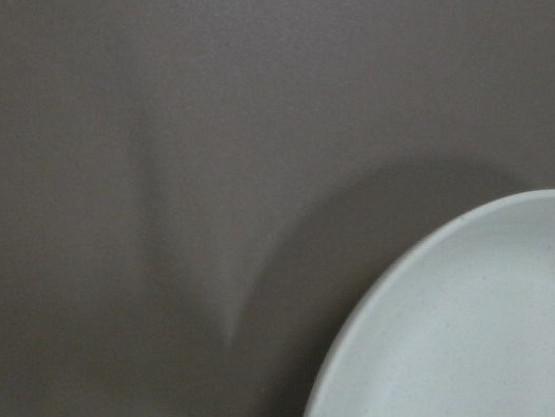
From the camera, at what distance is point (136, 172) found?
0.156 m

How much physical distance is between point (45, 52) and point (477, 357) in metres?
0.189

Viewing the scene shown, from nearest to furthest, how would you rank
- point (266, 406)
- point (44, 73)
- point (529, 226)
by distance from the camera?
1. point (44, 73)
2. point (266, 406)
3. point (529, 226)

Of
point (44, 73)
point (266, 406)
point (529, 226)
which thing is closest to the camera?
point (44, 73)

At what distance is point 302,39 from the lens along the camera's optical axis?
179 millimetres

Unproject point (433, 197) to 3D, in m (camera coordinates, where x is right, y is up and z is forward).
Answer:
(0.063, 0.004, 0.198)

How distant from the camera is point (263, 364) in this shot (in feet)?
0.557

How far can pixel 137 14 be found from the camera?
157 millimetres

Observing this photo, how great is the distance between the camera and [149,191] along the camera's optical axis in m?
0.157

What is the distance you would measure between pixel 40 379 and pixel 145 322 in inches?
1.31

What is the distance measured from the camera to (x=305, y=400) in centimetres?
17.5

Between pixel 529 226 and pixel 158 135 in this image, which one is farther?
pixel 529 226

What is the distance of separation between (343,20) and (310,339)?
0.118 m

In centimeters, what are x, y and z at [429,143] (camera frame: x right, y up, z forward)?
(6.1, 2.6, 19.8)

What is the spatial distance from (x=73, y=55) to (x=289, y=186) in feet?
0.264

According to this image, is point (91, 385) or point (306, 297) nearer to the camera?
point (91, 385)

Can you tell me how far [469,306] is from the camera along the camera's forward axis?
0.194m

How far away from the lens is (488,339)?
19.8 centimetres

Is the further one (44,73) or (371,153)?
(371,153)

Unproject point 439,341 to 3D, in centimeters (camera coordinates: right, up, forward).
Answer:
(6.2, -5.1, 18.9)

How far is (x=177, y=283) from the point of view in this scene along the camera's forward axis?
0.525 feet

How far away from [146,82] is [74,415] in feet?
0.343

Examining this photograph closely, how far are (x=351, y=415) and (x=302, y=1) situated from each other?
0.485 ft
